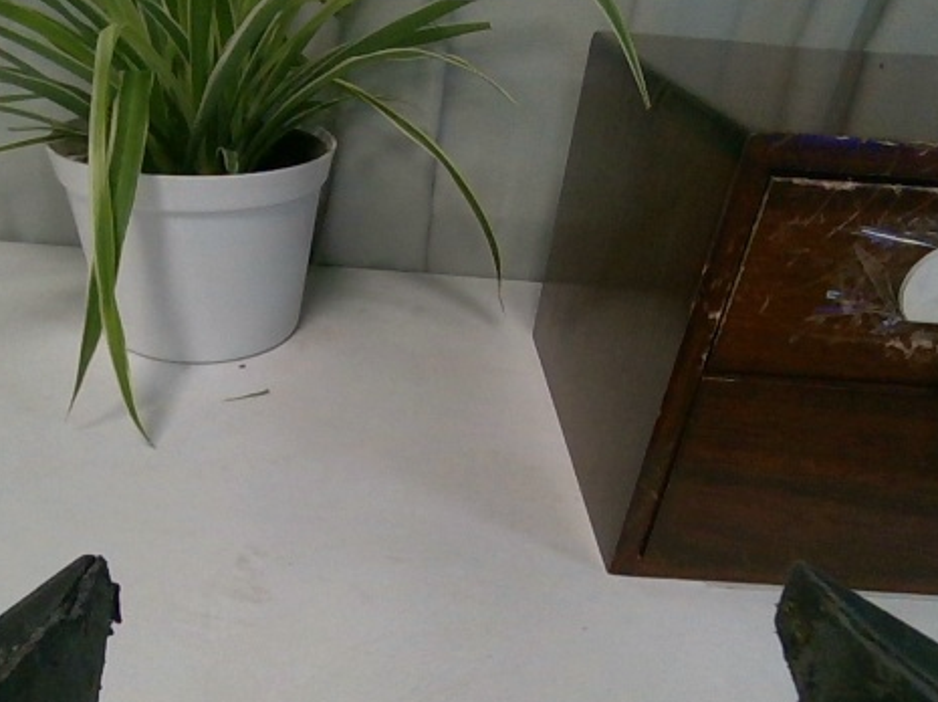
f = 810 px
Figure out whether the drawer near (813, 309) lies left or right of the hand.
Right
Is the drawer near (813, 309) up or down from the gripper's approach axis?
Down
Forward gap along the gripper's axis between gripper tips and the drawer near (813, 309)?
21.1 centimeters
